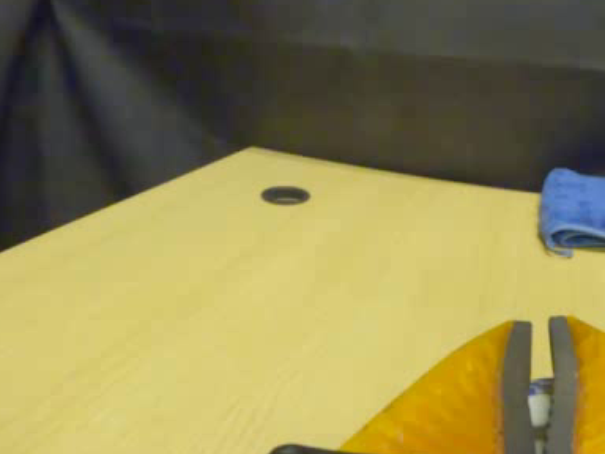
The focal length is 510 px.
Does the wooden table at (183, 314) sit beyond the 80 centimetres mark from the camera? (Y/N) N
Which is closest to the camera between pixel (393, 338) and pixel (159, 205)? Pixel (393, 338)
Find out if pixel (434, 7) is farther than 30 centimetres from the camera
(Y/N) Y
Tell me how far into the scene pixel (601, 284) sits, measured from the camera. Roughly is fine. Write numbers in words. Forty centimetres
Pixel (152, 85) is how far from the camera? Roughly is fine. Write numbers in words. Seventy-eight centimetres
